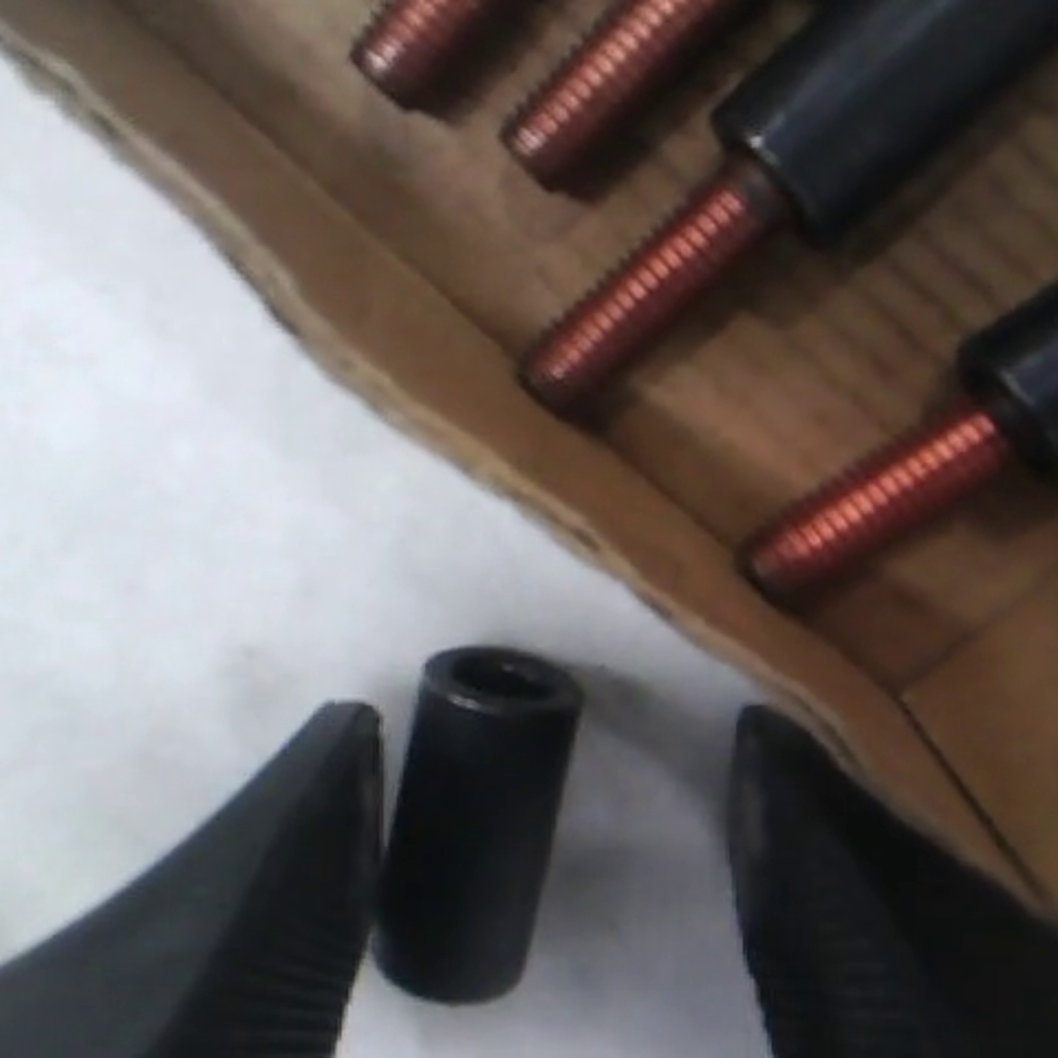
What's the minimum gripper opening that fits around the short black sleeve near (472, 818)? (in centimeters) Tell me briefly. -> 1.7 cm or so.
How long is the short black sleeve near (472, 818) physically? (in centimeters) Tell me briefly. -> Maybe 3.8 cm.
I'd like to know which is nearer the camera: the short black sleeve near (472, 818) or the cardboard box near (523, 497). Tell me briefly. -> The cardboard box, it seems.
